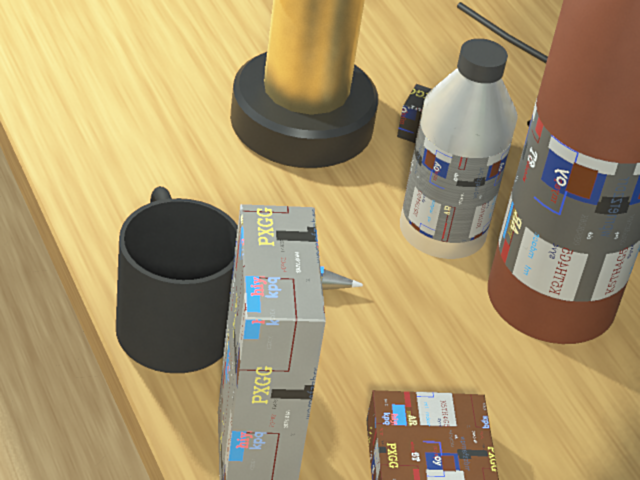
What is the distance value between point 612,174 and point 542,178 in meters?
0.046

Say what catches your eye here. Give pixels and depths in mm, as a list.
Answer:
- mug [171,308]: 908 mm
- box [270,344]: 767 mm

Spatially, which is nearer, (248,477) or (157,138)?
(248,477)

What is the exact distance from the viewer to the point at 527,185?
94.8cm

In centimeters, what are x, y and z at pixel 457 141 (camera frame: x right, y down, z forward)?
(8.7, -6.3, 98.2)

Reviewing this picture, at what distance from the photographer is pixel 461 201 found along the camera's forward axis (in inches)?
39.96

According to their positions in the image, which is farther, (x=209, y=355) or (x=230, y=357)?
(x=209, y=355)

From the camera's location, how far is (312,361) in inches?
30.63

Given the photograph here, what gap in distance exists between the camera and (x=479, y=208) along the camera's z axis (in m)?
1.024

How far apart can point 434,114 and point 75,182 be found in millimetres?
256

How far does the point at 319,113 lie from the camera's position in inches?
43.05

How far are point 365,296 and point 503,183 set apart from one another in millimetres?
164

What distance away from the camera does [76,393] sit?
5.625 feet

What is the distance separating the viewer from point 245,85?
1107mm

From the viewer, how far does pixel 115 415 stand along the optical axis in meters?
1.698

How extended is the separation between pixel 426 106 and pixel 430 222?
0.083 m

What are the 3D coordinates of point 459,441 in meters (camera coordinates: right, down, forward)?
(0.081, 0.117, 0.896)

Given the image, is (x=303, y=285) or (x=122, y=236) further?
(x=122, y=236)
